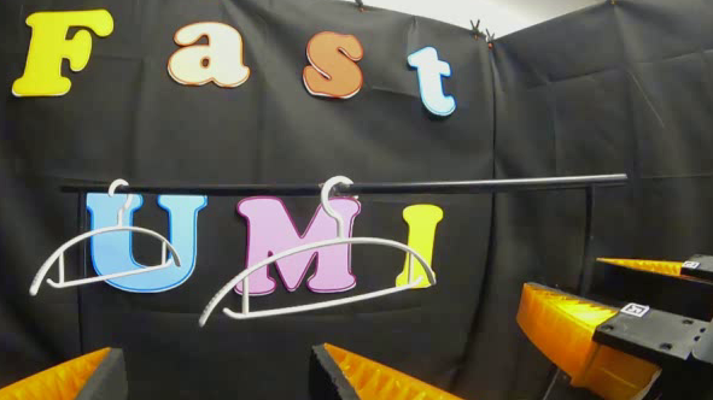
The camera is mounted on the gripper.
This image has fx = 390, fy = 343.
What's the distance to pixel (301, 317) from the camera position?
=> 104.2 cm.
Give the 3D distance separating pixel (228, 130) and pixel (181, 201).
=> 25.7 cm.
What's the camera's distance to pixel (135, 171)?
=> 86.4 cm.
